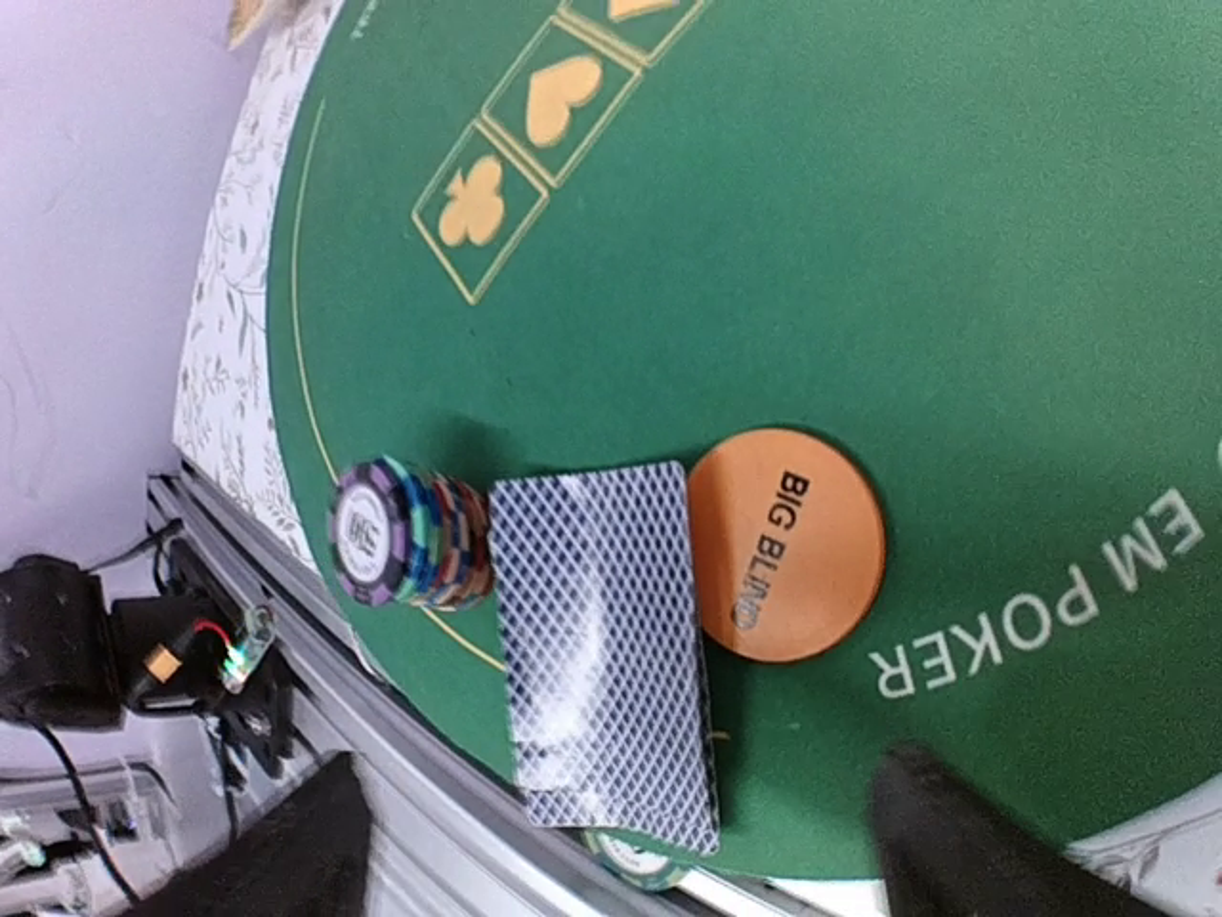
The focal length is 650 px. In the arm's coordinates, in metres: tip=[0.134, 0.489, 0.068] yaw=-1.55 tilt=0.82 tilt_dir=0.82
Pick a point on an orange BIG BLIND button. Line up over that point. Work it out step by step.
Orange BIG BLIND button: at (787, 520)
Where the gripper would land: (763, 708)
Offset right in the image: about 0.008 m
Offset up in the image: about 0.042 m
Image right, in the arm's axes = (cos(yaw), sin(yaw)) = (cos(-1.55), sin(-1.55)) = (0.021, -1.000)
Image up, in the arm's axes = (-sin(yaw), cos(yaw)) = (1.000, 0.021)
Move = offset right * image right + offset up * image up = 0.008 * (0.021, -1.000) + 0.042 * (1.000, 0.021) = (0.042, -0.007) m
New position = tip + move = (0.134, 0.489) + (0.042, -0.007) = (0.176, 0.482) m
Length of the move = sqrt(0.042^2 + (-0.007)^2) = 0.043 m
Lined up to begin with (within 0.02 m)? 0.043 >= 0.02, so no
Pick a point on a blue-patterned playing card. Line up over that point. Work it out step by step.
Blue-patterned playing card: at (592, 549)
Where the gripper would land: (763, 708)
Offset right in the image: about -0.038 m
Offset up in the image: about 0.037 m
Image right, in the arm's axes = (cos(yaw), sin(yaw)) = (cos(-1.55), sin(-1.55)) = (0.021, -1.000)
Image up, in the arm's axes = (-sin(yaw), cos(yaw)) = (1.000, 0.021)
Move = offset right * image right + offset up * image up = -0.038 * (0.021, -1.000) + 0.037 * (1.000, 0.021) = (0.036, 0.039) m
New position = tip + move = (0.134, 0.489) + (0.036, 0.039) = (0.170, 0.528) m
Length of the move = sqrt(0.036^2 + 0.039^2) = 0.053 m
Lined up to begin with (within 0.02 m)? 0.053 >= 0.02, so no
